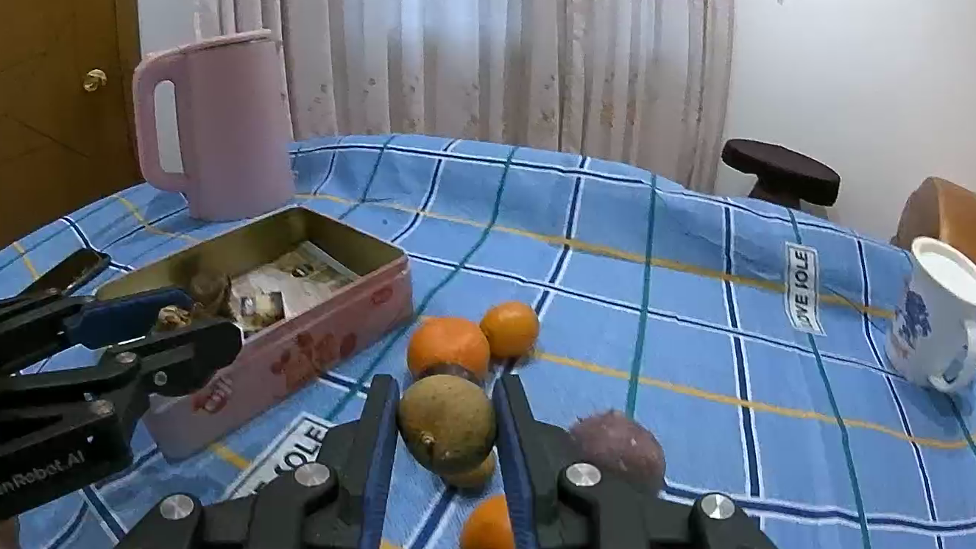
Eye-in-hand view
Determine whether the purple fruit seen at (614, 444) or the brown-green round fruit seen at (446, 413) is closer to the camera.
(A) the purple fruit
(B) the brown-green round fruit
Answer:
B
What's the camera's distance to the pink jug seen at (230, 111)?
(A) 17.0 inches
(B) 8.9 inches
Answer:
A
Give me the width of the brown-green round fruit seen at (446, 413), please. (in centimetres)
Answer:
2.3 centimetres
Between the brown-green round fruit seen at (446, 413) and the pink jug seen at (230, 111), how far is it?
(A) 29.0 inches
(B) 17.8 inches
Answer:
B
